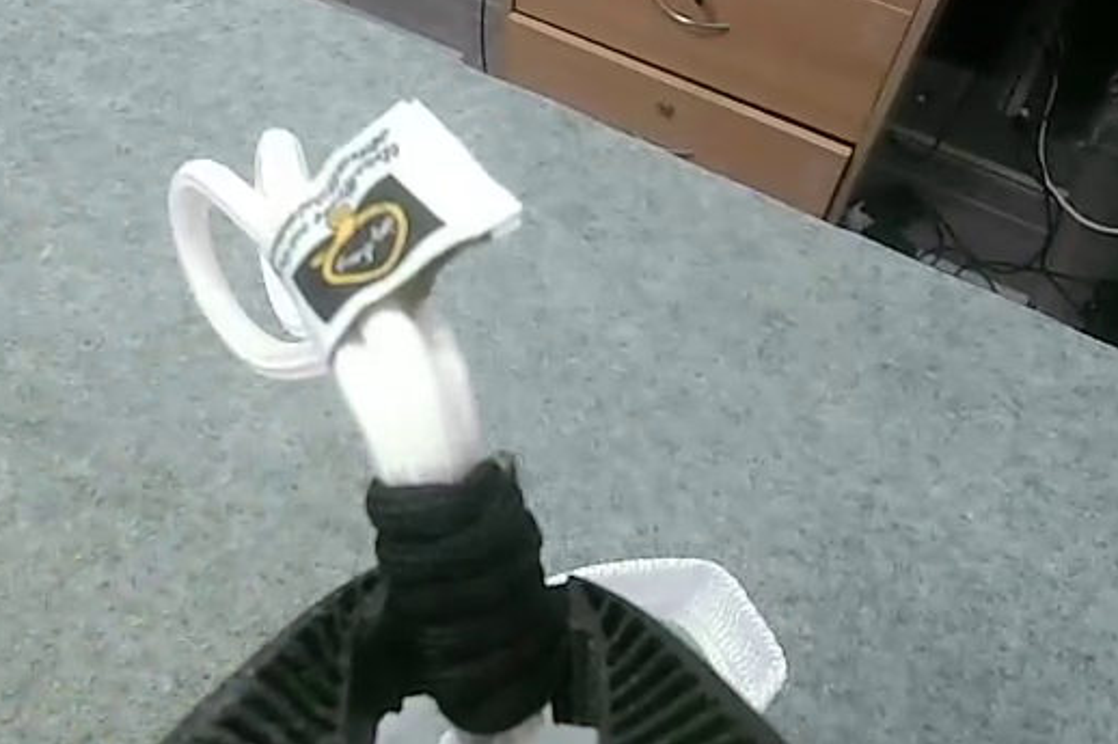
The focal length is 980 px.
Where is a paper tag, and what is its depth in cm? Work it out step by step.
Position in the image: (400, 197)
Opposite edges: (288, 281), (468, 155)
Span in the image = √((468 − 288)² + (281 − 155)²) = 220 px
Physical span ≈ 2.7 cm
Depth = focal length × physical span ÷ span in the image = 980 × 2.7 ÷ 220 = 12.0 cm
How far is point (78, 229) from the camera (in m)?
0.461
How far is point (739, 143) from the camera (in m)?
1.200
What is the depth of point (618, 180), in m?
0.486
